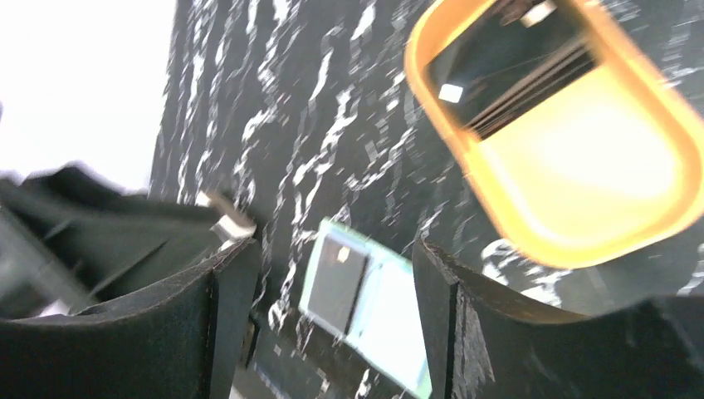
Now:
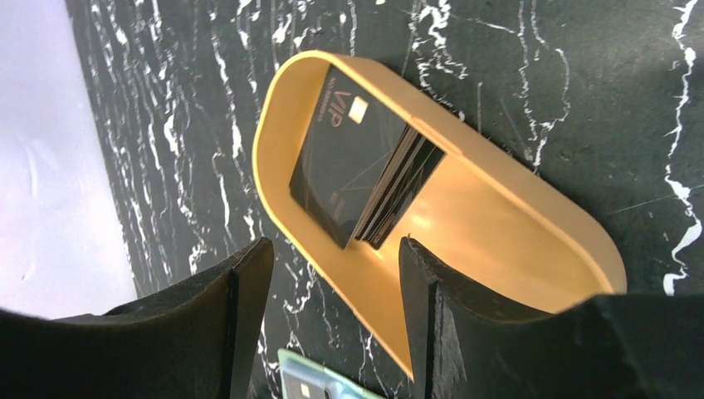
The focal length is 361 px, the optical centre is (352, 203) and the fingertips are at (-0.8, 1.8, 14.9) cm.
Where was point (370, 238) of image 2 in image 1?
[482, 128]
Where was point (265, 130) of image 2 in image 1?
[440, 6]
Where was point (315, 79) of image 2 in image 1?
out of view
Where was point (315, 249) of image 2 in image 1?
[437, 119]
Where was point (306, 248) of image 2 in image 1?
[432, 114]
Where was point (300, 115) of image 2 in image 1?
[469, 8]
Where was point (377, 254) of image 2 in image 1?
[480, 146]
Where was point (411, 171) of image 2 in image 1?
[551, 79]
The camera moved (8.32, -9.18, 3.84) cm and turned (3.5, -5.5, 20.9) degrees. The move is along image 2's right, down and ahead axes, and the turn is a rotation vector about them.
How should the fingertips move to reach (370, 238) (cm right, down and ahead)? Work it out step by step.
Match in image 1: (482, 128)
Lens distortion: small
Corrected for the turn = (482, 128) rotated by (-3.5, 5.5, -20.9) degrees = (487, 100)
Parallax in y = 100 - 238 = -138 px
Pixels from centre = 100 - 203 = -103 px
Depth = (focal length × move down - pixels from centre × move ahead) / parallax = (361 × (-9.18) - (-103) × 3.84) / (-138) = (-3313.98 - (-395.52)) / (-138) = -2918.46 / (-138) = 21.1 cm
Right of the camera = (x - centre x) × depth / focal length = (370 - 352) × 21.1 / 361 = 1.1 cm
Down from the camera = (y - centre y) × depth / focal length = (238 - 203) × 21.1 / 361 = 2.0 cm
From the fingertips = (right, down, depth) - fingertips = (1.1, 2.0, 21.1) - (-0.8, 1.8, 14.9) = (1.9, 0.2, 6.2) cm
Would closing now pinch that exact spot? no
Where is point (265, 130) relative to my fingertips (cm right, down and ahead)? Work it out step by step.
Match in image 1: (440, 6)
Lens distortion: small
Corrected for the turn = (440, 6) rotated by (-3.5, 5.5, -20.9) degrees = (401, 6)
Parallax in x = 401 - 265 = 136 px
Pixels from centre = 401 - 352 = 49 px
Depth = (focal length × move right - pixels from centre × move ahead) / parallax = (361 × 8.32 - 49 × 3.84) / 136 = (3003.52 - 188.16) / 136 = 2815.36 / 136 = 20.7 cm
Right of the camera = (x - centre x) × depth / focal length = (265 - 352) × 20.7 / 361 = -5.0 cm
Down from the camera = (y - centre y) × depth / focal length = (130 - 203) × 20.7 / 361 = -4.2 cm
From the fingertips = (right, down, depth) - fingertips = (-5.0, -4.2, 20.7) - (-0.8, 1.8, 14.9) = (-4.2, -6.0, 5.8) cm
Would closing now pinch that exact spot? no
